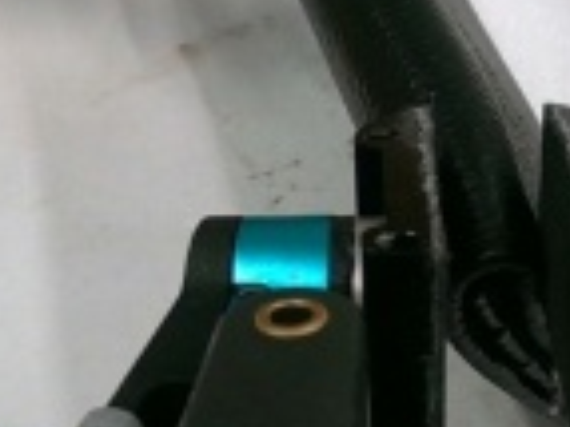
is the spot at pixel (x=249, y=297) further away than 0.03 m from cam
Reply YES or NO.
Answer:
YES.
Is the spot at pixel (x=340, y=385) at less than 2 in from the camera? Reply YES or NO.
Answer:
NO.
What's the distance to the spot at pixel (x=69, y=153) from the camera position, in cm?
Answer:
24.9 cm.
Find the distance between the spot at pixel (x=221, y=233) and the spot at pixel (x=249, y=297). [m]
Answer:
0.018 m.
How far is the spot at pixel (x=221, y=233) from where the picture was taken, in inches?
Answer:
3.8 in.
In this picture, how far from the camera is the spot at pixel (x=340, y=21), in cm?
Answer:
16.1 cm.
